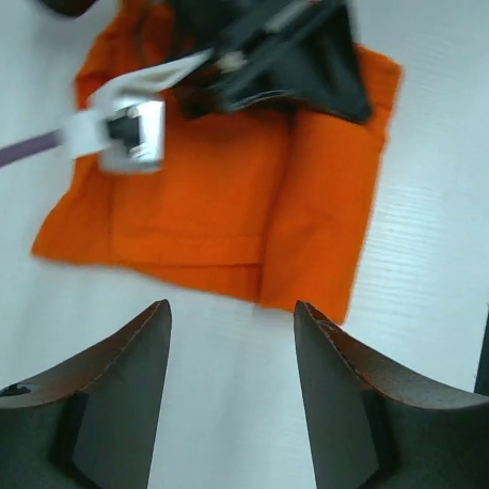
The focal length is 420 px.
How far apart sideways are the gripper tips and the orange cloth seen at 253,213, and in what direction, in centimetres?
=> Right by 1.3 centimetres.
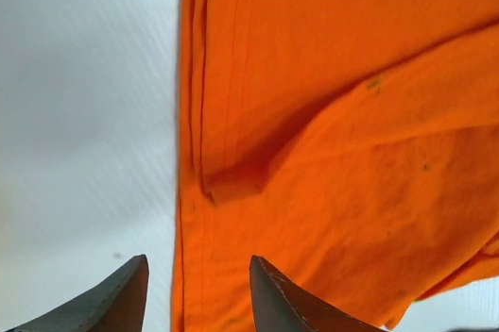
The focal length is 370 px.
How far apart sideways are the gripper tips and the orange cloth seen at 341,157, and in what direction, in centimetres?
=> Right by 8.3 centimetres.
